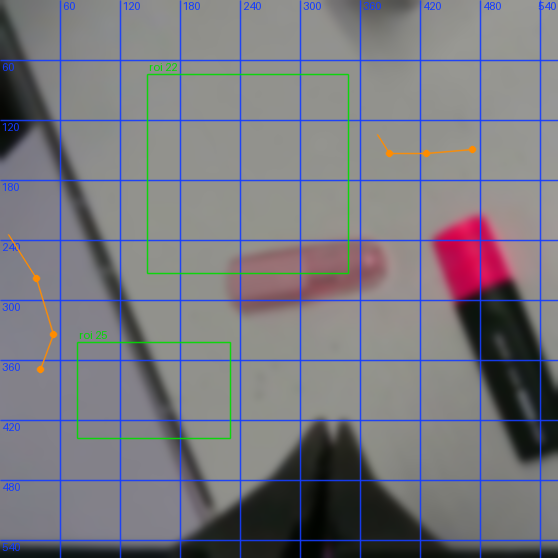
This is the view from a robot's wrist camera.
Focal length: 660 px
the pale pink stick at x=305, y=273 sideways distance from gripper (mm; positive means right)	-21
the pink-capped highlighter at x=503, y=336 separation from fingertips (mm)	143
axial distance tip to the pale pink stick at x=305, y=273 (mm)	154
